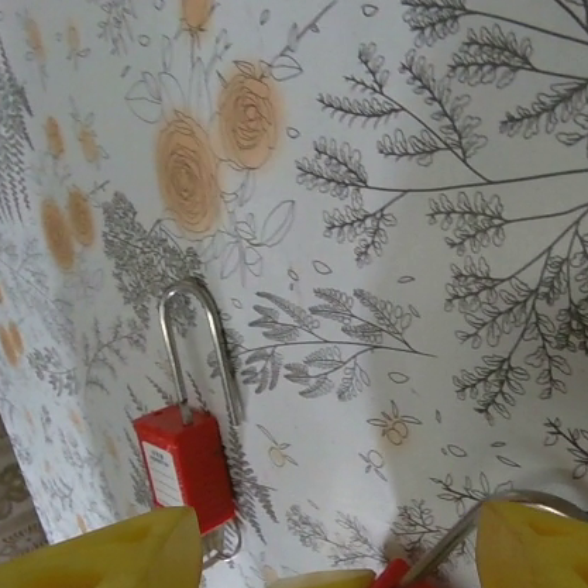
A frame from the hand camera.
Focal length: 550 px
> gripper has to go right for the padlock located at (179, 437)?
no
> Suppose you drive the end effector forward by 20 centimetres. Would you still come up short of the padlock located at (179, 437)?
no
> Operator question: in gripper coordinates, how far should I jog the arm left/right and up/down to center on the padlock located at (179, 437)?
6.0 centimetres to the left, 6.1 centimetres down
